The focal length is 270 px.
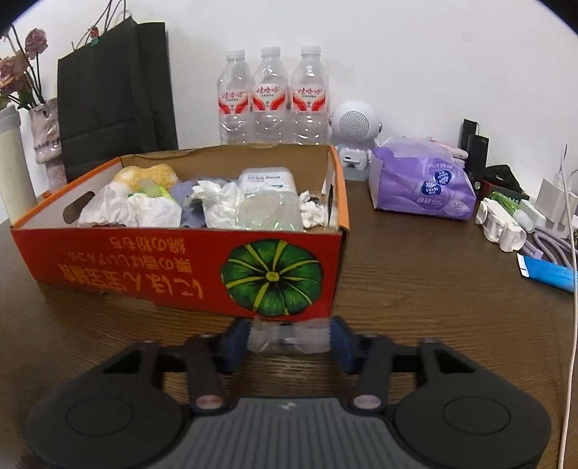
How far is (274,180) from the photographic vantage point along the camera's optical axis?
0.277 meters

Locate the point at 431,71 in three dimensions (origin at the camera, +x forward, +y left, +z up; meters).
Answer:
(0.342, -0.252, 0.336)

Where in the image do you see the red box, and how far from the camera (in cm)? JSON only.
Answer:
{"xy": [173, 267], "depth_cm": 15.4}

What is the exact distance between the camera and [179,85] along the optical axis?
1.347ft

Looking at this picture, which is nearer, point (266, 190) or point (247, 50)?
point (266, 190)

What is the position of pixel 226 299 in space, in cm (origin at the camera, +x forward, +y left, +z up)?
(16.7, 4.0, -2.5)

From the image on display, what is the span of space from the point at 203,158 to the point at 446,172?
0.321 meters

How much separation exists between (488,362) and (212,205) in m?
0.238

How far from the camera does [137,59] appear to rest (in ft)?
0.966

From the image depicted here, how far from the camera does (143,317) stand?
0.175 metres

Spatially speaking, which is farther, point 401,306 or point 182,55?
point 182,55

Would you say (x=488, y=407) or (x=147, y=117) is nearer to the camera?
(x=488, y=407)

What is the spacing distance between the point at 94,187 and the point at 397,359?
1.304 ft

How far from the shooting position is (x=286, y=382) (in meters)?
0.139

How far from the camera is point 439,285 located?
203 mm

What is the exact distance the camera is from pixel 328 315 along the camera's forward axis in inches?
6.54

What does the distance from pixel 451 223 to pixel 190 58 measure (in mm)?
524

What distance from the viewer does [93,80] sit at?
306 millimetres
